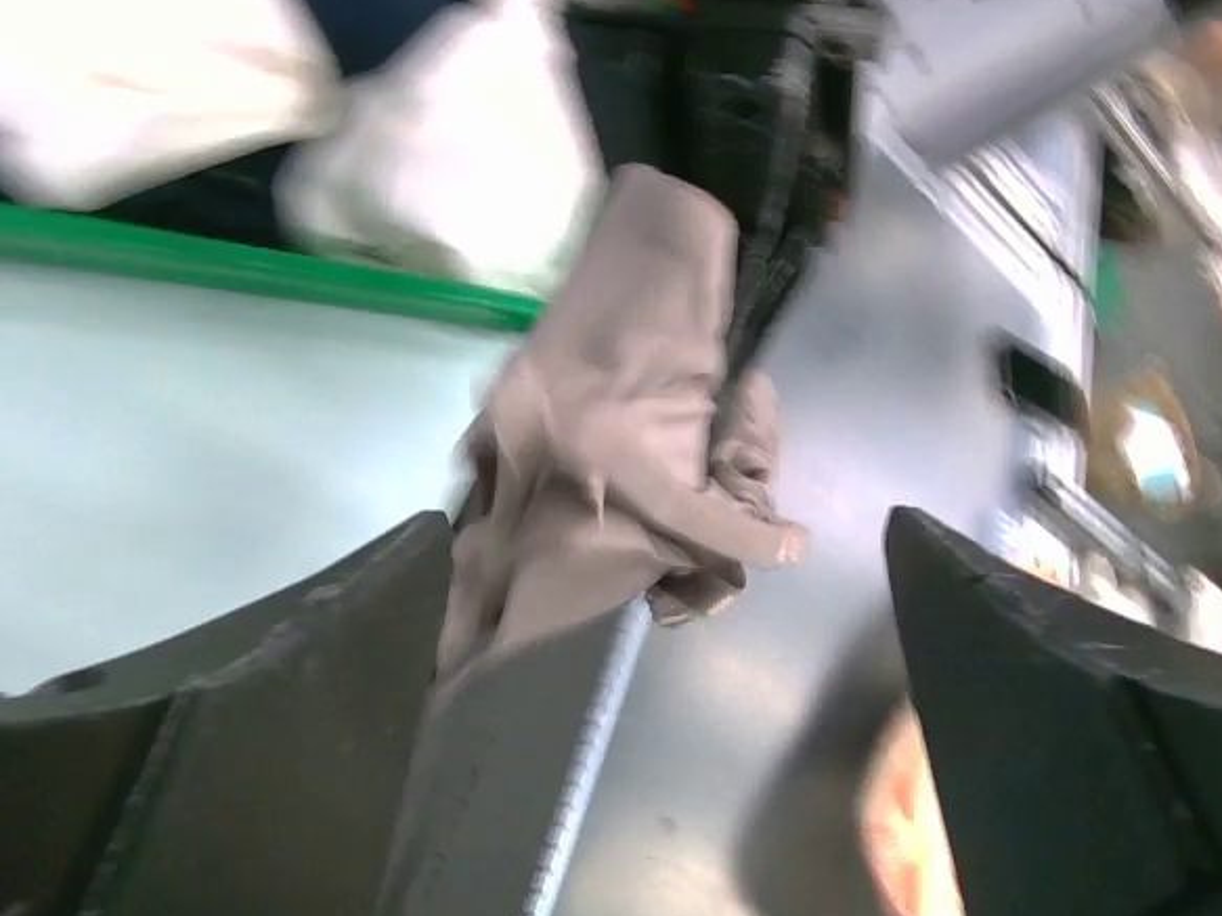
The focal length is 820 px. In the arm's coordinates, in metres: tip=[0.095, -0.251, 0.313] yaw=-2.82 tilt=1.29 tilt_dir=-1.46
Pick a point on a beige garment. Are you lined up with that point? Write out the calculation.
Beige garment: pixel (602, 508)
Spot straight below the gripper: (592, 541)
Gap right in the image ≈ 0.002 m
Gap up in the image ≈ 0.007 m
Image right, in the arm's axes = (cos(yaw), sin(yaw)) = (cos(-2.82), sin(-2.82)) = (-0.949, -0.316)
Image up, in the arm's axes = (-sin(yaw), cos(yaw)) = (0.316, -0.949)
Move = gap right × image right + gap up × image up = 0.002 × (-0.949, -0.316) + 0.007 × (0.316, -0.949) = (0.000, -0.007) m
Goal = tip + move = (0.095, -0.251) + (0.000, -0.007) = (0.095, -0.258) m
Length of the move = √(0.000² + (-0.007)²) = 0.007 m
Lined up (within 0.02 m)? 0.007 < 0.02, so yes
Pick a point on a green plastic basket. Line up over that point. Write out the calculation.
Green plastic basket: pixel (34, 235)
Spot straight below the gripper: (592, 541)
Gap right in the image ≈ -0.125 m
Gap up in the image ≈ 0.138 m
Image right, in the arm's axes = (cos(yaw), sin(yaw)) = (cos(-2.82), sin(-2.82)) = (-0.949, -0.316)
Image up, in the arm's axes = (-sin(yaw), cos(yaw)) = (0.316, -0.949)
Move = gap right × image right + gap up × image up = -0.125 × (-0.949, -0.316) + 0.138 × (0.316, -0.949) = (0.162, -0.091) m
Goal = tip + move = (0.095, -0.251) + (0.162, -0.091) = (0.257, -0.342) m
Length of the move = √(0.162² + (-0.091)²) = 0.186 m
Lined up to begin with (within 0.02 m)? 0.186 ≥ 0.02, so no
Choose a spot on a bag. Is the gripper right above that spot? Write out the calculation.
Bag: pixel (151, 68)
Spot straight below the gripper: (592, 541)
Gap right in the image ≈ -0.101 m
Gap up in the image ≈ 0.215 m
Image right, in the arm's axes = (cos(yaw), sin(yaw)) = (cos(-2.82), sin(-2.82)) = (-0.949, -0.316)
Image up, in the arm's axes = (-sin(yaw), cos(yaw)) = (0.316, -0.949)
Move = gap right × image right + gap up × image up = -0.101 × (-0.949, -0.316) + 0.215 × (0.316, -0.949) = (0.164, -0.172) m
Goal = tip + move = (0.095, -0.251) + (0.164, -0.172) = (0.259, -0.423) m
Length of the move = √(0.164² + (-0.172)²) = 0.238 m
Lined up (within 0.02 m)? 0.238 ≥ 0.02, so no
